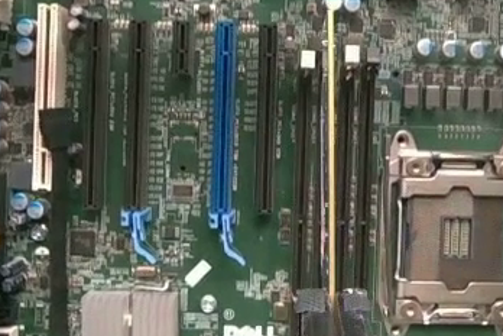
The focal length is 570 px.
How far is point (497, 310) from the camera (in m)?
0.278
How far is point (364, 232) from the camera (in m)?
0.276
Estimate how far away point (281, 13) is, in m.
0.279
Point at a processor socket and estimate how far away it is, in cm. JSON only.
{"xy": [458, 209], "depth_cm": 28.0}
